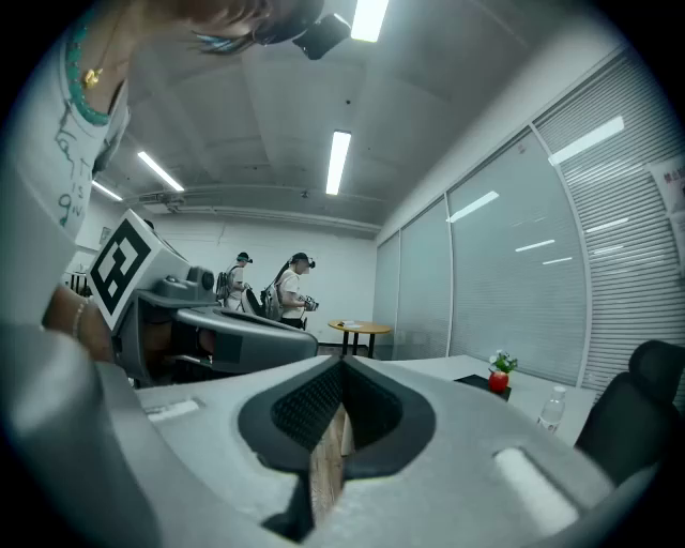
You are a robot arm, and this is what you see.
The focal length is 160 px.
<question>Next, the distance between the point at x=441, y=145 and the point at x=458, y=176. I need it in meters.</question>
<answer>0.67 m.</answer>
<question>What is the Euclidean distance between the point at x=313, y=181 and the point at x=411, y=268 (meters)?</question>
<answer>2.88 m.</answer>
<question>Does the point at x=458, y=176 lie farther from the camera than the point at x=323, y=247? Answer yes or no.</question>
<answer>No.</answer>
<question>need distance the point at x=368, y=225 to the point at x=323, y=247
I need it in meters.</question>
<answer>1.13 m.</answer>
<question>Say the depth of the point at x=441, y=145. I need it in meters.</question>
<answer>1.54 m.</answer>
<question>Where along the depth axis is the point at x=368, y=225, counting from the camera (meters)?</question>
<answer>3.40 m.</answer>
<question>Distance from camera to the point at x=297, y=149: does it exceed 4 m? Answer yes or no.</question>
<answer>No.</answer>
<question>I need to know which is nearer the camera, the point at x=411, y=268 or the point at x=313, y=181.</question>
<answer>The point at x=411, y=268.</answer>
